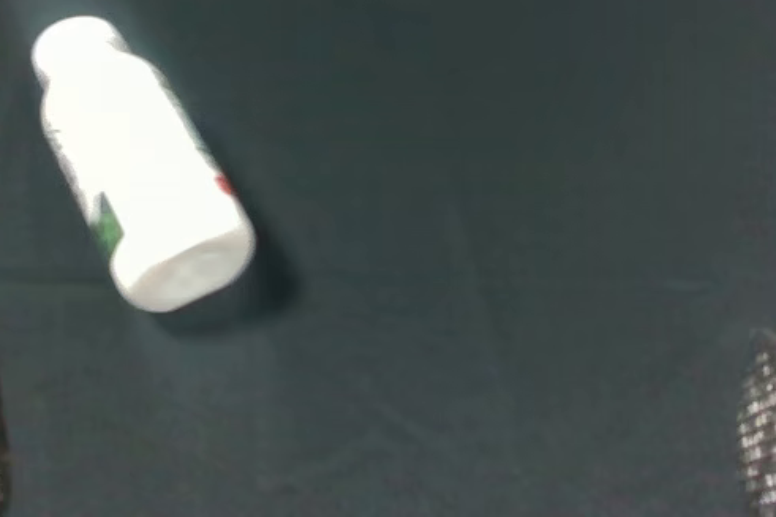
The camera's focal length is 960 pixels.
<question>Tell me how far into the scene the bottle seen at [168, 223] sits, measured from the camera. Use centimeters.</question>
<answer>36.7</answer>
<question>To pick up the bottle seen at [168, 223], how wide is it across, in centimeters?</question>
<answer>5.6</answer>
